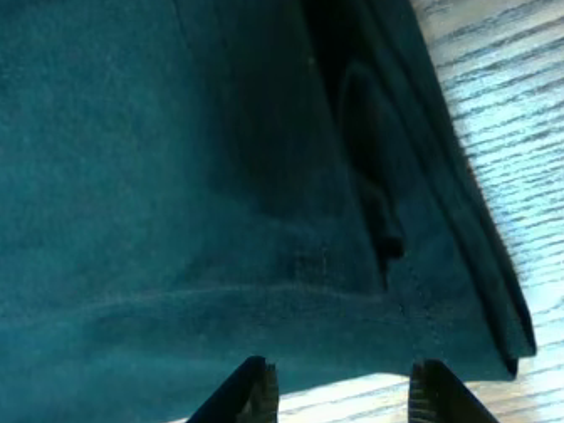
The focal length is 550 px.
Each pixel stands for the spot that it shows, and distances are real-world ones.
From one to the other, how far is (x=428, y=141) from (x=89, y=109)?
7.4cm

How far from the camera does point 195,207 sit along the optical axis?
13.4cm

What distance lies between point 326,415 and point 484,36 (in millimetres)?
144

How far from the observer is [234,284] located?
14.7 centimetres

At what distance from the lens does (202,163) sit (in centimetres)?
12.6

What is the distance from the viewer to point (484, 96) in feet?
0.360

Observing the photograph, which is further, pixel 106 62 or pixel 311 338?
pixel 311 338

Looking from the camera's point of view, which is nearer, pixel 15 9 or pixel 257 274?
pixel 15 9

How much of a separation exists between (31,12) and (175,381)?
120 mm

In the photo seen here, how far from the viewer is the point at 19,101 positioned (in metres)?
0.123

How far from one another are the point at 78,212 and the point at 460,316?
10.4 centimetres

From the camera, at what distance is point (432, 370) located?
8.5cm

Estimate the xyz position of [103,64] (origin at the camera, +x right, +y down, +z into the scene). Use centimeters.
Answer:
(-3.6, -3.0, 11.5)

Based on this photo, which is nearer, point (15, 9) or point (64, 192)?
point (15, 9)

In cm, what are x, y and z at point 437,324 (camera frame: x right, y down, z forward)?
(4.4, 3.2, 15.1)

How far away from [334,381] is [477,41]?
121 mm

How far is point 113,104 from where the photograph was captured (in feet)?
0.394

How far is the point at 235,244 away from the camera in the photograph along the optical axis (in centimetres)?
13.9

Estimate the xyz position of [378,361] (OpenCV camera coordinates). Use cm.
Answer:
(3.0, 4.6, 16.5)

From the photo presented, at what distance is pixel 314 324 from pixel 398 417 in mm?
64

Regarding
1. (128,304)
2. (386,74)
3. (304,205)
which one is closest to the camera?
(386,74)

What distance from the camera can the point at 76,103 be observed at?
0.121 metres

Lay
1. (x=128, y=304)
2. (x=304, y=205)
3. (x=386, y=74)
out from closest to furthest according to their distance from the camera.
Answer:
(x=386, y=74) < (x=304, y=205) < (x=128, y=304)
